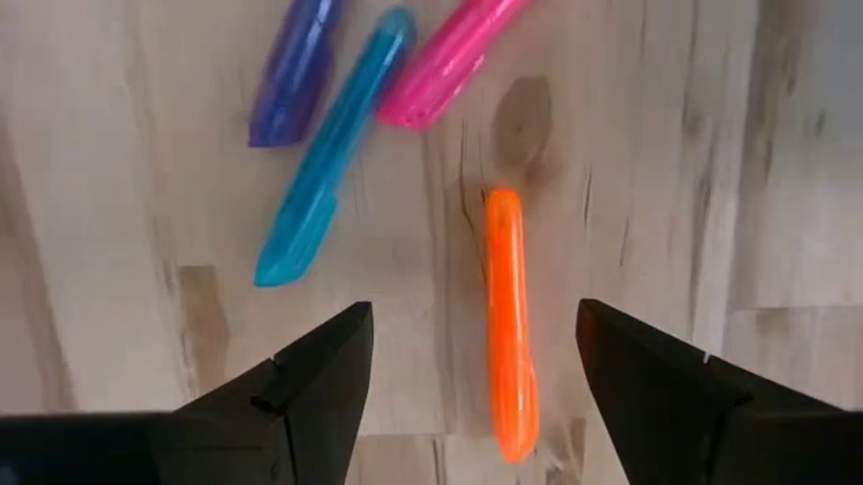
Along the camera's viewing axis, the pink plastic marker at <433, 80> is twelve centimetres out.
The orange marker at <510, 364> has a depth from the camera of thirteen centimetres.
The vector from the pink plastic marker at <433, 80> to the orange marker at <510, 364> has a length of nine centimetres.
